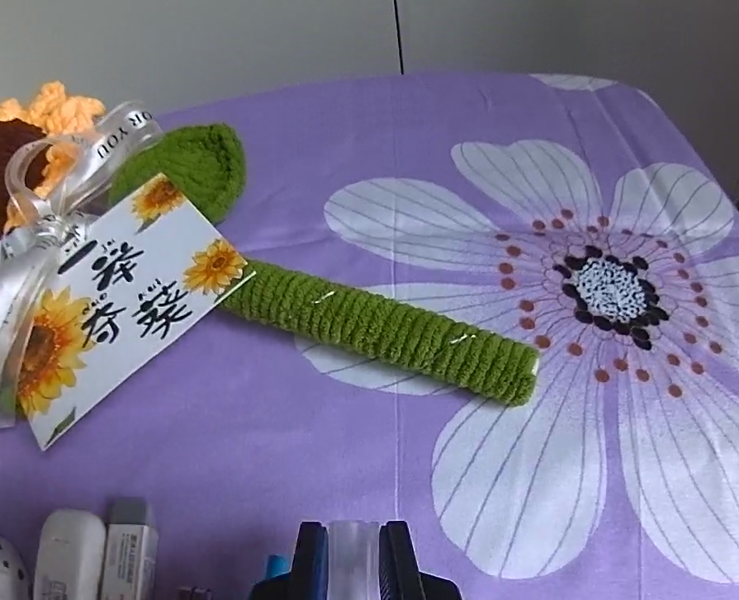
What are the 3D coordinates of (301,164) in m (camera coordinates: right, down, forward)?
(-0.037, -0.077, 0.278)

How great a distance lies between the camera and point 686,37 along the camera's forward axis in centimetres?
47.3

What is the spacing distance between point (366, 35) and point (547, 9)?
20.0 cm

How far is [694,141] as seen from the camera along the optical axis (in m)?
0.591

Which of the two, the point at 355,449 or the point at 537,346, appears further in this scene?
the point at 537,346

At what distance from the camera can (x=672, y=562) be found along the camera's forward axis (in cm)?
13.1

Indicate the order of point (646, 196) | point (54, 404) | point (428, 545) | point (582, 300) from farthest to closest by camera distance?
point (646, 196) → point (582, 300) → point (54, 404) → point (428, 545)

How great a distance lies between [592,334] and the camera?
0.191m

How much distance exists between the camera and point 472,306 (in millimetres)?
205

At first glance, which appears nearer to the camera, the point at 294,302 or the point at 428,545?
the point at 428,545

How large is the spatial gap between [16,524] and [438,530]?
0.170 m

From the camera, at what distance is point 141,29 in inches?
18.32

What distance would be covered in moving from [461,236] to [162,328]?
13.4 centimetres

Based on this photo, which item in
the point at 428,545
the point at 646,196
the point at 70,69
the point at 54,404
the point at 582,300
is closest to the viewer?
the point at 428,545

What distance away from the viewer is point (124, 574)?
136 millimetres

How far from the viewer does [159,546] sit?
0.495 ft

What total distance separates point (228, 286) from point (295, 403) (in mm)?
50

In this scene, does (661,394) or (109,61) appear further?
(109,61)

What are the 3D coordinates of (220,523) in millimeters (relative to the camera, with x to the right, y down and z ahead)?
(-51, 75, 156)

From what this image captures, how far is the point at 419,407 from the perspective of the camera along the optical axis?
0.178 m

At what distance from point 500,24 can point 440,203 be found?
377 mm

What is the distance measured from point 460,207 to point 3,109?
332 mm

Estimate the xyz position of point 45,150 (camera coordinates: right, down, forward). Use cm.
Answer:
(-18.5, -9.8, 24.7)
